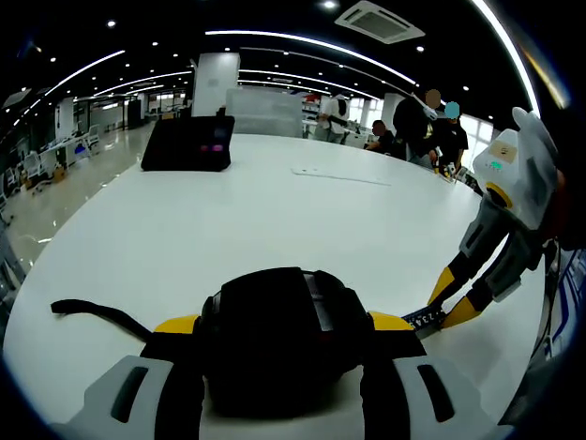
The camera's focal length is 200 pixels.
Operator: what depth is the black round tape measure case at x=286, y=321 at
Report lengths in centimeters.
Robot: about 6.4 cm
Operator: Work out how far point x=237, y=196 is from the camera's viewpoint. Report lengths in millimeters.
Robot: about 326 mm
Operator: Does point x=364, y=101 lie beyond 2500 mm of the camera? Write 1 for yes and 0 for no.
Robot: 1
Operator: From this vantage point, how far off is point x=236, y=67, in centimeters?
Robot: about 349.7 cm
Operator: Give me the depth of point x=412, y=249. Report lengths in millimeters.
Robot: about 268 mm
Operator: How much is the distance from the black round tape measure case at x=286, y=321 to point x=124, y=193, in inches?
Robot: about 15.7 in
